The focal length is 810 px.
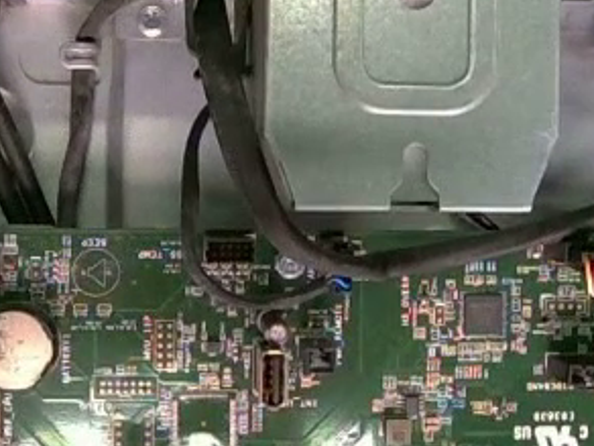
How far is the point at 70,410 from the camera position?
0.678ft

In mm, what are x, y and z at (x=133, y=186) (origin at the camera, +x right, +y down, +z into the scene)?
(-46, -10, 220)

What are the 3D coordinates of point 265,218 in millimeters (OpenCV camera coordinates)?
(-6, -1, 143)

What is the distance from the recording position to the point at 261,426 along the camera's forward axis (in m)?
0.215

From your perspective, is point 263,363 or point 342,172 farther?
point 263,363

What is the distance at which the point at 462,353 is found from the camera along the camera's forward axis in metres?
0.222

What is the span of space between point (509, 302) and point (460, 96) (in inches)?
4.11

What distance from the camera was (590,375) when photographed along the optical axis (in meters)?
0.222

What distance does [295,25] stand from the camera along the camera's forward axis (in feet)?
0.418

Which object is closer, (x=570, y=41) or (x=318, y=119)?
(x=318, y=119)

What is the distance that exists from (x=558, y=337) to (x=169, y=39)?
5.20 inches

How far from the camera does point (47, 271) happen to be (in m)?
0.203

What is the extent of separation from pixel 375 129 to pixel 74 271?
106mm

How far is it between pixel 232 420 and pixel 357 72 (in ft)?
0.381

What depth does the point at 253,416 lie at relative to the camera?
214 mm

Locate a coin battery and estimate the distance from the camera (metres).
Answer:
(15, 341), 0.197 metres

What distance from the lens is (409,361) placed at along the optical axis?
22.0 cm

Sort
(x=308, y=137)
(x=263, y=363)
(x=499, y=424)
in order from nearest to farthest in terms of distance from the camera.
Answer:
(x=308, y=137), (x=263, y=363), (x=499, y=424)
